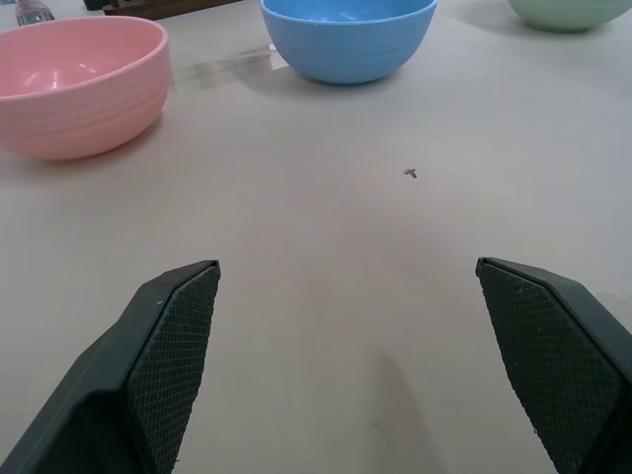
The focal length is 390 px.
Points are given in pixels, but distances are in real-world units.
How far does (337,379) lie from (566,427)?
7.9cm

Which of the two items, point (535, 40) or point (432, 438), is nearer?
point (432, 438)

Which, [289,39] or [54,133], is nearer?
[54,133]

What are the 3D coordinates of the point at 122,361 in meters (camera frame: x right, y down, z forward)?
(-0.030, 0.019, 0.060)

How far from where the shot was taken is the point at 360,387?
0.436ft

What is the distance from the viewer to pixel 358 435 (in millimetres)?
121

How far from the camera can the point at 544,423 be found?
0.241ft

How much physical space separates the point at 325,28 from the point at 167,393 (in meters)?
0.251

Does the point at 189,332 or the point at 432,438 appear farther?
the point at 432,438

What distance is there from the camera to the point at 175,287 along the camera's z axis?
0.078 m

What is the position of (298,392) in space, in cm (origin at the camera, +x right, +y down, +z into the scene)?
(-0.6, 5.1, 13.2)

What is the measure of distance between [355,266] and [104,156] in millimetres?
196

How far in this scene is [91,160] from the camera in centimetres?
26.0

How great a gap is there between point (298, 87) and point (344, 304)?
0.220 metres

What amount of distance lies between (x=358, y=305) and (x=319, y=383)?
36 millimetres

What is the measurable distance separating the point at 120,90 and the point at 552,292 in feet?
0.734

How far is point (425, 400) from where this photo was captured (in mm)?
126

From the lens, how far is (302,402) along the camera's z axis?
5.11 inches

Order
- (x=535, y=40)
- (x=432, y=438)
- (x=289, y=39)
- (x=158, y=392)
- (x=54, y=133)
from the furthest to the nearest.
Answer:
(x=535, y=40), (x=289, y=39), (x=54, y=133), (x=432, y=438), (x=158, y=392)

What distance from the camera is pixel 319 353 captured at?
14.3cm

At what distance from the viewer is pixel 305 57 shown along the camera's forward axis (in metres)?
0.283

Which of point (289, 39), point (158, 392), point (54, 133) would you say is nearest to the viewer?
point (158, 392)

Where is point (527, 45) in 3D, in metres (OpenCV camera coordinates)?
(0.195, -0.180, 0.356)
